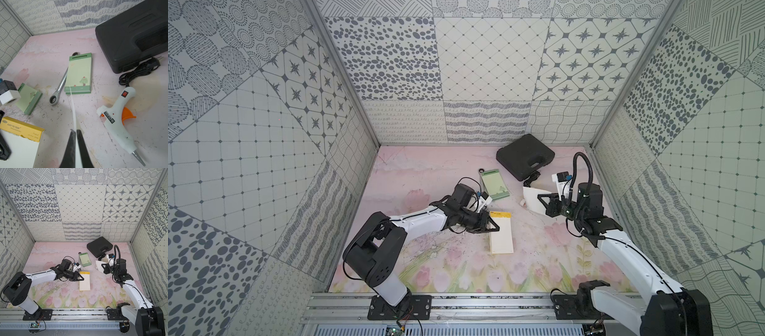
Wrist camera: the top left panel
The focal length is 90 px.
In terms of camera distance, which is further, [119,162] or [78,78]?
[78,78]

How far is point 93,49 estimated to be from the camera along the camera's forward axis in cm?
39.5

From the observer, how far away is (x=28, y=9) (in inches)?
21.99

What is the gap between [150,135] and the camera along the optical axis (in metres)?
0.212

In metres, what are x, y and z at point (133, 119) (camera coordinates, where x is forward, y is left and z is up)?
(0.234, -0.113, -0.077)

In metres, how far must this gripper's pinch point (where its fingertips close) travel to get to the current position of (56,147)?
0.211

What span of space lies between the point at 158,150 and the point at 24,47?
2.714 feet

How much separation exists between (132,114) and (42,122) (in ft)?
0.898

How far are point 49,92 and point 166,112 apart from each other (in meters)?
0.347

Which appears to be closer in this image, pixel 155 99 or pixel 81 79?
pixel 155 99

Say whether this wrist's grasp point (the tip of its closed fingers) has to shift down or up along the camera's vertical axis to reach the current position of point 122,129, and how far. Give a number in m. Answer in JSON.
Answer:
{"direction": "down", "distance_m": 0.041}

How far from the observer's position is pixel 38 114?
335 millimetres

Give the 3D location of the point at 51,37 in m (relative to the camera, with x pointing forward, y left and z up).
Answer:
(0.580, 0.207, 0.279)

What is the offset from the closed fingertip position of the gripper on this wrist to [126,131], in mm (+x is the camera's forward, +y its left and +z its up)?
(114, -98, -45)

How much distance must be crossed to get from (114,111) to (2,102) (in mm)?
247

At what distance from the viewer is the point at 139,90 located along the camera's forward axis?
0.261 m

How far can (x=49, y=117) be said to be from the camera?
12.28 inches

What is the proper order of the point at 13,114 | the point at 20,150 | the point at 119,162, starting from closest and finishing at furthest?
the point at 20,150 → the point at 119,162 → the point at 13,114

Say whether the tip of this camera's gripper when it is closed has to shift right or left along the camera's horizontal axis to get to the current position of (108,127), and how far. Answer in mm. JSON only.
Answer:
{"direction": "right", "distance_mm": 65}

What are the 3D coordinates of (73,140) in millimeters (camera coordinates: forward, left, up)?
(79, 9, -44)

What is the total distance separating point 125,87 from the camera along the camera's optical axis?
0.256 m

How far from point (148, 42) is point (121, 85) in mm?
131

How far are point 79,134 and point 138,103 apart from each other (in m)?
0.211

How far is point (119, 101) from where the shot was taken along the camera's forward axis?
241 millimetres

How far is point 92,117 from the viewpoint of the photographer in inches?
10.50

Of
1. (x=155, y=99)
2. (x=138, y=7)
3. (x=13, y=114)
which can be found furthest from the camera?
(x=13, y=114)

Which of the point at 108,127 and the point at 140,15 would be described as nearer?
the point at 108,127
